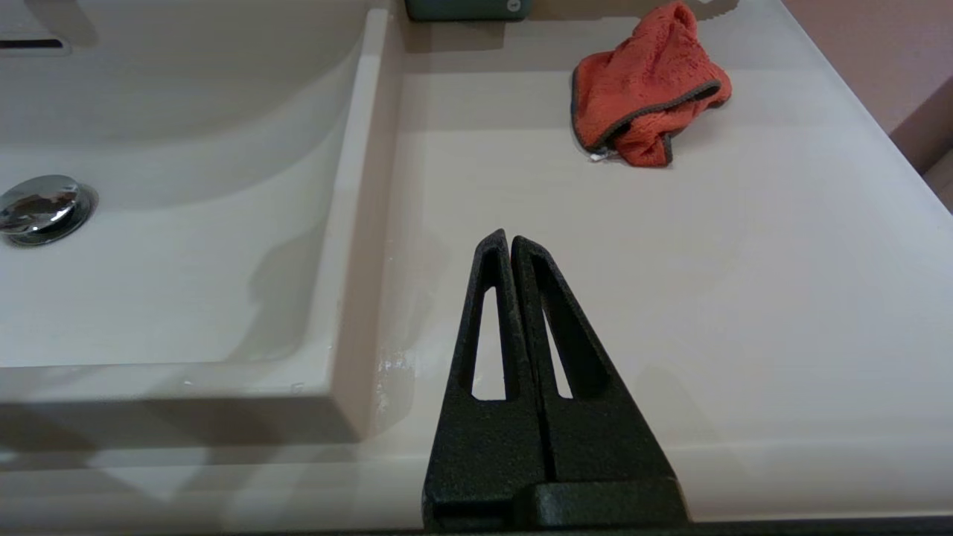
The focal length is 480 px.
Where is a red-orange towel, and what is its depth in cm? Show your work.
Position in the image: (645, 112)
Edges: (579, 144), (707, 54)
Span in pixels = √((707 - 579)² + (144 - 54)²) = 156 px
Real span ≈ 11.4 cm
Distance from the camera = focal length × real span / span in pixels = 480 × 11.4 / 156 = 35.1 cm
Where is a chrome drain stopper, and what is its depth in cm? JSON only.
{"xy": [36, 206], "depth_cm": 40.2}
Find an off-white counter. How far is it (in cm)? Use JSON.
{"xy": [670, 282], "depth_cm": 28.3}
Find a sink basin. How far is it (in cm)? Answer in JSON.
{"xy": [170, 282], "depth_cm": 33.9}
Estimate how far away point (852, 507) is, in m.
0.222
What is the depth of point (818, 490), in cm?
22.2
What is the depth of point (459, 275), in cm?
28.8
